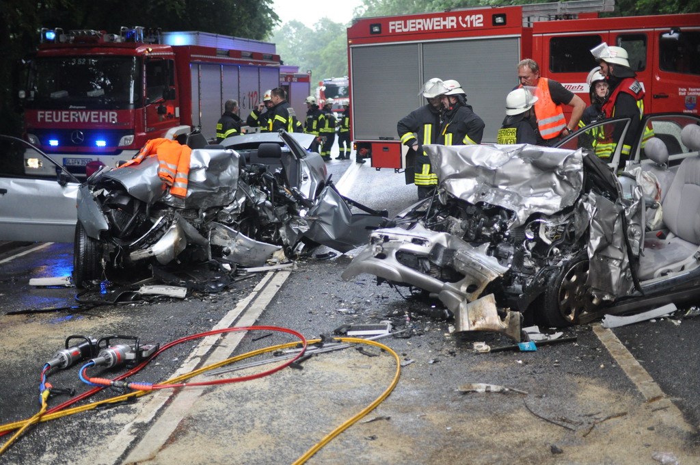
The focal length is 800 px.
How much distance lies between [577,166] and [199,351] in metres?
3.11

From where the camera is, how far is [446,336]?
19.5ft

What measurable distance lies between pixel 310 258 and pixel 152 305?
239 cm

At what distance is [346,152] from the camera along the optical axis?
24.0 meters

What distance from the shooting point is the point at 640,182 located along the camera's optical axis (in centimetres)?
689

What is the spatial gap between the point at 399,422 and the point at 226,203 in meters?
4.38

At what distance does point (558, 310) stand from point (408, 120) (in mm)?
3896

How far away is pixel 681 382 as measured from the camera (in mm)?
4852

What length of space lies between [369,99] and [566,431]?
1099 centimetres

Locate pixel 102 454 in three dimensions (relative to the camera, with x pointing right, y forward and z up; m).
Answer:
(-1.25, 4.04, -1.12)

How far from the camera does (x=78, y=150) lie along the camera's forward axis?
44.0 feet

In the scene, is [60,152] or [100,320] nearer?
[100,320]

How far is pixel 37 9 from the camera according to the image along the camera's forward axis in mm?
13820

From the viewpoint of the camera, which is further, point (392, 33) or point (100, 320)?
point (392, 33)

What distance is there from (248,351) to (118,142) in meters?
8.49

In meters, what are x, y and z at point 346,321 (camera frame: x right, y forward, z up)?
(-0.02, 6.43, -0.72)

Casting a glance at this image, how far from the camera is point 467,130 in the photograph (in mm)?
8797

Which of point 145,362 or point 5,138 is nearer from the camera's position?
point 145,362

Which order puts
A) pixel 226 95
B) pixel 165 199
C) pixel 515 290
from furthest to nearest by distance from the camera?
pixel 226 95 → pixel 165 199 → pixel 515 290

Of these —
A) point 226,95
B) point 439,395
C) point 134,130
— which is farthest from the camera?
point 226,95

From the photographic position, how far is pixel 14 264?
9383 mm

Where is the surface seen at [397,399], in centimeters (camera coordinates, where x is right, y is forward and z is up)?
(28, 471, -99)

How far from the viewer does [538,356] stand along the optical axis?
17.8 ft
